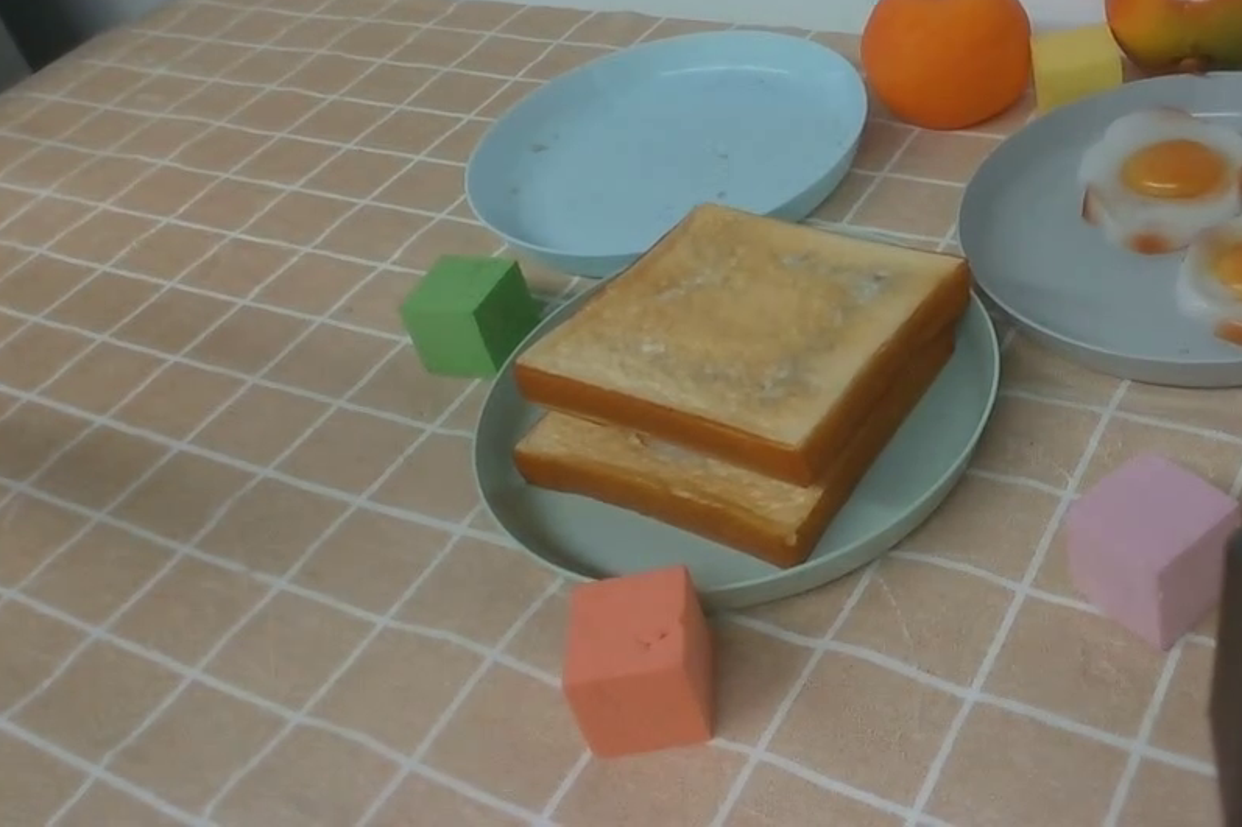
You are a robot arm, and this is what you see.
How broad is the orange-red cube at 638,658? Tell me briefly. Looks like 0.04 m.
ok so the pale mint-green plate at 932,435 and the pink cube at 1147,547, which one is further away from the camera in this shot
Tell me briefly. the pale mint-green plate
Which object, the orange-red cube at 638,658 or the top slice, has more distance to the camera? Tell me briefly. Looks like the top slice.
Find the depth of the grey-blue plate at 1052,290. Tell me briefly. Roughly 0.54 m.
